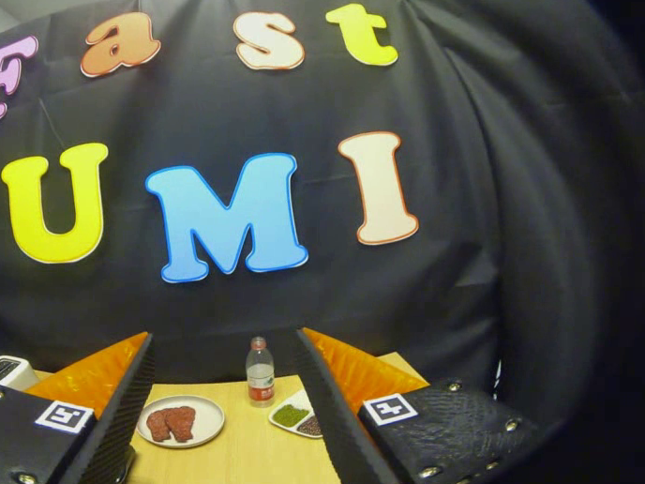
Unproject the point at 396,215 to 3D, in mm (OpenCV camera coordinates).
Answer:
(191, -71, 754)

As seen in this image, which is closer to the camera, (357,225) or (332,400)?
(332,400)

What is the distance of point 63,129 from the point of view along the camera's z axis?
1.521 ft

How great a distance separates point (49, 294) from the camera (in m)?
0.499

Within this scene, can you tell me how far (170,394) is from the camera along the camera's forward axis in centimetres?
62.5

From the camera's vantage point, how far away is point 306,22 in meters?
0.624

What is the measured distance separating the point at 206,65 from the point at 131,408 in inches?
29.91

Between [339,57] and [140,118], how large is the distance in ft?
1.795

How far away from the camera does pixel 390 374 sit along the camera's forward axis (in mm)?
110

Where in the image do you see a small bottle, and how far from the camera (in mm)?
(261, 374), 583 mm

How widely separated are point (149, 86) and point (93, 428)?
752 mm

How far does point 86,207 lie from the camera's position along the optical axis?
0.512m

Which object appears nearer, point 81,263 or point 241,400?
point 81,263

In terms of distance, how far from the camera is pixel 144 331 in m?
0.621

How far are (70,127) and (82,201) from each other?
22.0cm

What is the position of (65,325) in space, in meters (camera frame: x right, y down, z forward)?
(-0.611, 0.270, 0.525)

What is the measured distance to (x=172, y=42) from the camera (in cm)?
52.3

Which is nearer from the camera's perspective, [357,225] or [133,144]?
[133,144]
